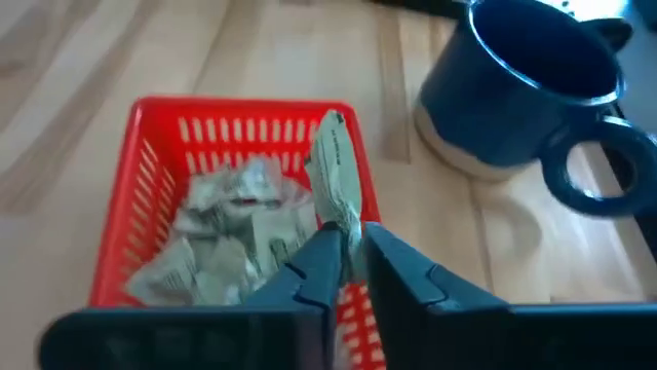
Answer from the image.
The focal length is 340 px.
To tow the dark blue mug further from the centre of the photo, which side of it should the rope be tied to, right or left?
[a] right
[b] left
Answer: a
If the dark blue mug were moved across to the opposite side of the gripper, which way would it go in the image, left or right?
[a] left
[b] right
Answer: a
